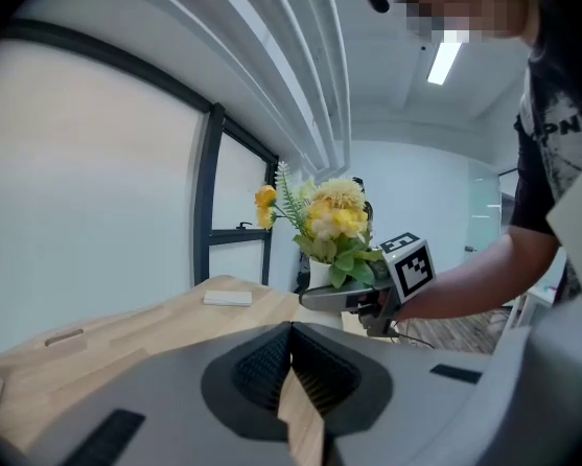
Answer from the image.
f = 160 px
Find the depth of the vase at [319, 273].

about 212 millimetres

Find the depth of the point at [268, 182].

about 1667 millimetres

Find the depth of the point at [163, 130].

about 629 millimetres

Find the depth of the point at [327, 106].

about 2202 millimetres

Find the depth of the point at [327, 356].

about 65 millimetres

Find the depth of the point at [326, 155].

about 2028 millimetres

